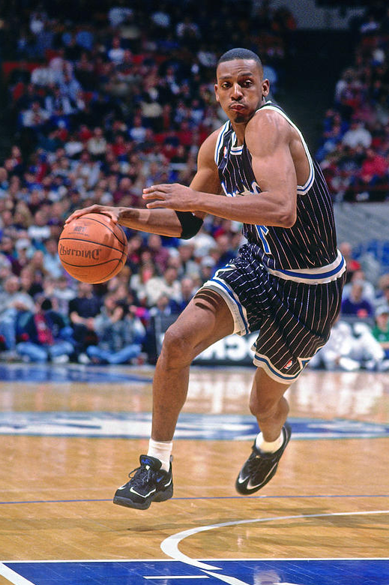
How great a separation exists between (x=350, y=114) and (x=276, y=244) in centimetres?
1805

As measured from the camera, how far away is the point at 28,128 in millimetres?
19829

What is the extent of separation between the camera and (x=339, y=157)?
21.2 m

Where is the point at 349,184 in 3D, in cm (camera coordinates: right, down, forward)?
(327, -228, 2075)

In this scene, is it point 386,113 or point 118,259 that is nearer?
point 118,259

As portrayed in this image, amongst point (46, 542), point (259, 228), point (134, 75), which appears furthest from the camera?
point (134, 75)

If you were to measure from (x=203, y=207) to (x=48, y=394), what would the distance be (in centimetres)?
689

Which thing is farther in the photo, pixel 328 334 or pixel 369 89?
pixel 369 89

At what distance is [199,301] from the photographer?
486 cm

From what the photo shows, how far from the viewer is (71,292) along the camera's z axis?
15.9 metres

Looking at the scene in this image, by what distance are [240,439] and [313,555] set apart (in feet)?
12.4

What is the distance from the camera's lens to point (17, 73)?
20431 mm

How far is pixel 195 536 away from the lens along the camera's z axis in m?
4.48

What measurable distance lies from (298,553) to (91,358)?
11427mm

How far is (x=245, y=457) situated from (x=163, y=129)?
14829 mm

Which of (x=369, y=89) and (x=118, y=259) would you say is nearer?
(x=118, y=259)

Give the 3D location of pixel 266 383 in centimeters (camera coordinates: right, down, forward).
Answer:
(39, 49, 529)

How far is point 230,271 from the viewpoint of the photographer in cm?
508

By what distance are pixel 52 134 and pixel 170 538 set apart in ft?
53.7

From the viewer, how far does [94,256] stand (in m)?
4.69

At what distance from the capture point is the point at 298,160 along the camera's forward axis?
4.82 m

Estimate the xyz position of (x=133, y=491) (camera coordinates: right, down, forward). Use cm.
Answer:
(-29, 93, 459)

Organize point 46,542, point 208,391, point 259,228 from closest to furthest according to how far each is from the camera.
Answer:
point 46,542 < point 259,228 < point 208,391
